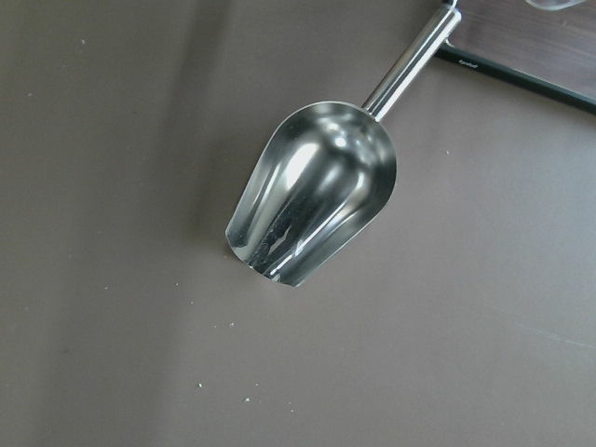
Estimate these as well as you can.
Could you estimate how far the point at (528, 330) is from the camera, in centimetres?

Around 37.5 centimetres.

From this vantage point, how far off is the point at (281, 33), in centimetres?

Roughly 34.5 centimetres from the viewpoint.

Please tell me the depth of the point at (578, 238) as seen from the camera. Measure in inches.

Looks like 14.8 inches.

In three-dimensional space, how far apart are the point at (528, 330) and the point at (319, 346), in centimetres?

approx 18.4 centimetres

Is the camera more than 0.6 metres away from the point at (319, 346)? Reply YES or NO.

NO

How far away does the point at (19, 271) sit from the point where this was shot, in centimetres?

Around 33.0 centimetres.

